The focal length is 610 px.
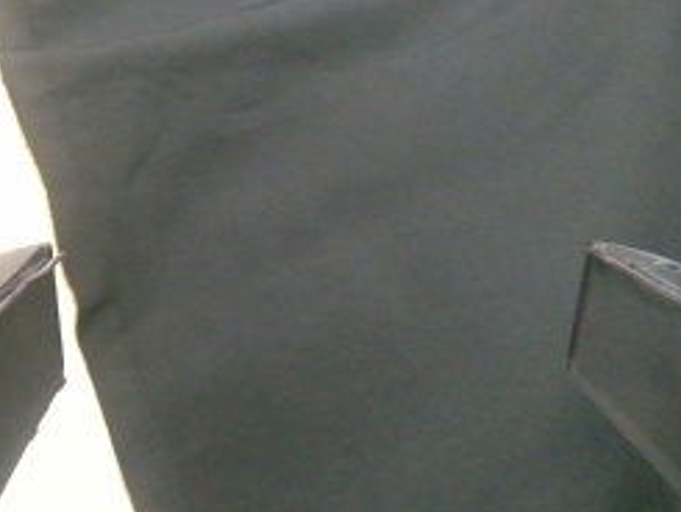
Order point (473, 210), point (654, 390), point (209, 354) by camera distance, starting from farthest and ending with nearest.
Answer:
point (473, 210) > point (209, 354) > point (654, 390)

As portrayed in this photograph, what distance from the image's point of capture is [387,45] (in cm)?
20.6

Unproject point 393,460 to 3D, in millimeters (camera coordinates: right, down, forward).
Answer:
(13, 54, 166)

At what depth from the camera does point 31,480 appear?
0.429 ft

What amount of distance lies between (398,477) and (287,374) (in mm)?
40

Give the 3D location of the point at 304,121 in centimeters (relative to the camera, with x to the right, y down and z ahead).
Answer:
(-1.2, -4.2, 18.9)

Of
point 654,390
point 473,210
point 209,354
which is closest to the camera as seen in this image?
point 654,390

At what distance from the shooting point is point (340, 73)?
0.20 meters

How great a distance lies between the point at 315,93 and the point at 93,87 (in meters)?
0.07

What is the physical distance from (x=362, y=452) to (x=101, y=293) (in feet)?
0.27

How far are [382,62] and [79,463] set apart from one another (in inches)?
5.97

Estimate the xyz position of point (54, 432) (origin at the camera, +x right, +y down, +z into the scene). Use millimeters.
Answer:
(-68, 42, 137)

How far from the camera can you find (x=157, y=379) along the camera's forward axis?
15.0 centimetres

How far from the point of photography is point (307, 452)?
6.26 inches

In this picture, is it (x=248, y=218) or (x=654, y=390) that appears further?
(x=248, y=218)

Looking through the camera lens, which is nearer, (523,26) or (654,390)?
(654,390)

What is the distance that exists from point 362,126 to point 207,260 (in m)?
0.07

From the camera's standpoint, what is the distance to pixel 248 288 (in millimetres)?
167

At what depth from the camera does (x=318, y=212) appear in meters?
0.18

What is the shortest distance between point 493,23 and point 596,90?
4.1 cm

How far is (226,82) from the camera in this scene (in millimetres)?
184

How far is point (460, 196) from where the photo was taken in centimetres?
19.5

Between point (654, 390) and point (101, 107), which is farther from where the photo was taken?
point (101, 107)
